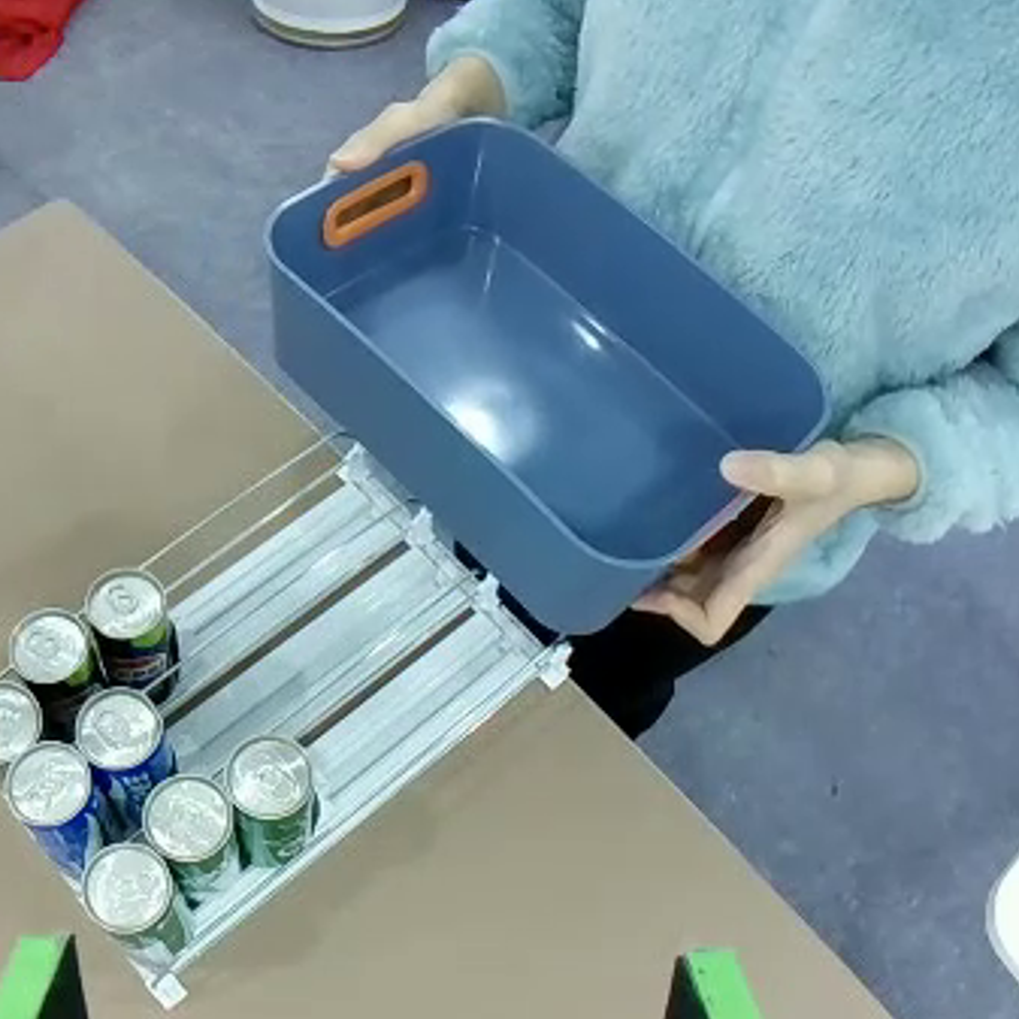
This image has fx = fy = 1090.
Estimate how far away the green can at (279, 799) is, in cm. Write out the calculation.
Physical size ~ 4.7 cm
Edge pixels: (234, 809), (314, 793)
Apparent size = sqrt((314 - 234)**2 + (809 - 793)**2) = 82 px
Depth = focal length * physical size / apparent size = 1090 * 4.7 / 82 = 62.5 cm
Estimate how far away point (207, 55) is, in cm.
235.5
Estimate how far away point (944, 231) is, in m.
0.503
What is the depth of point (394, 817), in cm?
75.7
